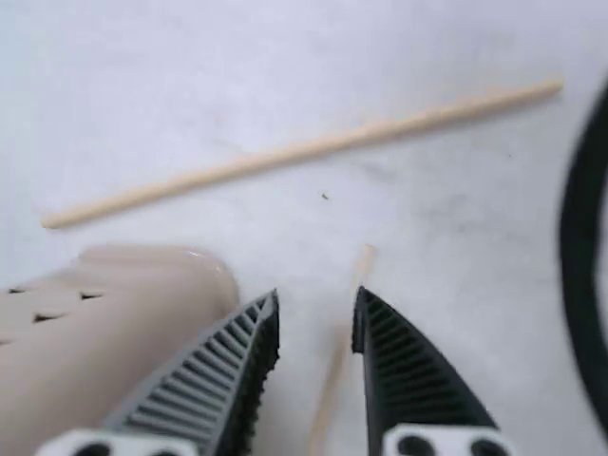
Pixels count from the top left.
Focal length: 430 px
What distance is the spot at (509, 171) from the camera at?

That's 13.2 centimetres.

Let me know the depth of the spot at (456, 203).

Approximately 13.8 centimetres.

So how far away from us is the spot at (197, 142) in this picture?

The spot at (197, 142) sits about 15.2 centimetres away.

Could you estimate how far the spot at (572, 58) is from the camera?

I'd estimate 12.1 centimetres.

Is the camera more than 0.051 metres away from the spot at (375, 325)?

yes

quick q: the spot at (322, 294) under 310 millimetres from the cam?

yes

